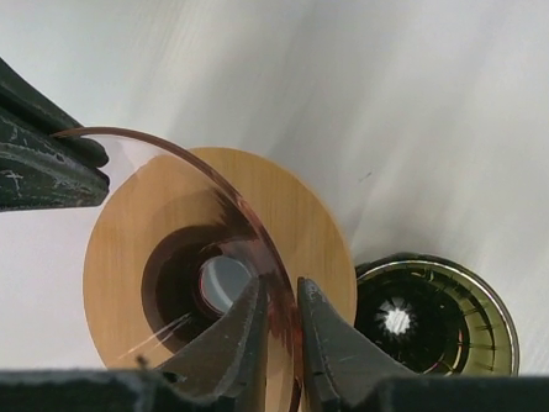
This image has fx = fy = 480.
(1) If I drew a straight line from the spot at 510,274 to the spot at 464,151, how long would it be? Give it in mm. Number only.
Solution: 88
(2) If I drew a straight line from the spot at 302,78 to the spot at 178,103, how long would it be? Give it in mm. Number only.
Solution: 92
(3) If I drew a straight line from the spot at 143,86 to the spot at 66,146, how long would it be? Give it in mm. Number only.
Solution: 239
